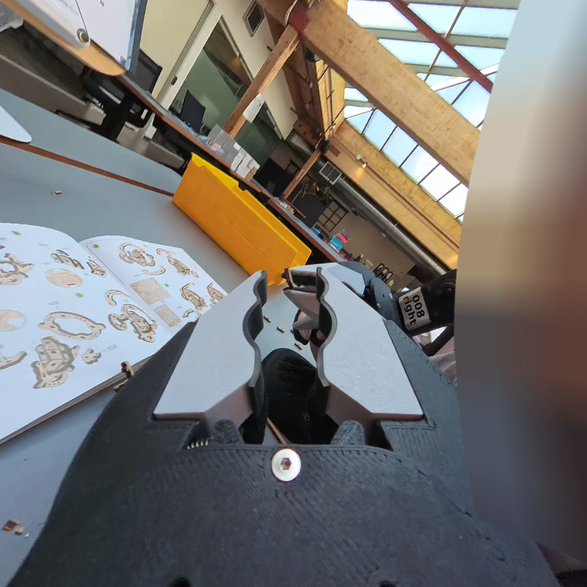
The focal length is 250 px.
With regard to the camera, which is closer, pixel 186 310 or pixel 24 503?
pixel 24 503

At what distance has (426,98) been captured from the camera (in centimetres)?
367.0

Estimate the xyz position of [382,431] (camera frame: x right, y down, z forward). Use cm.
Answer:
(2.2, 3.4, 6.0)

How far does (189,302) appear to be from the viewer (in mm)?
266

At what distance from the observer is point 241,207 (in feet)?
1.536

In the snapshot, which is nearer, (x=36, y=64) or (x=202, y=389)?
(x=202, y=389)

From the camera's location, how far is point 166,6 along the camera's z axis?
3.524 metres

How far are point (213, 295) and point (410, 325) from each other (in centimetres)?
24.5

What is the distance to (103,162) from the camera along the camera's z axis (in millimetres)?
414

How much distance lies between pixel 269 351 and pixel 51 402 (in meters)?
0.224

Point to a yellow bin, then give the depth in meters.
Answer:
(241,222), 0.476 meters

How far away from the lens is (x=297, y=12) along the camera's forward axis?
12.323 feet

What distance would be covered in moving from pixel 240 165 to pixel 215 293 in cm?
329.5

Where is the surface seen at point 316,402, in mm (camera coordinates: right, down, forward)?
(27, 124, 280)

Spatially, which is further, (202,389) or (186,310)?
(186,310)

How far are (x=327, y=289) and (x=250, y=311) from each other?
0.036 metres

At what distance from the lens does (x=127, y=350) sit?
16.7 cm

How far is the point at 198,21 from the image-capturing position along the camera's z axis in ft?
13.136
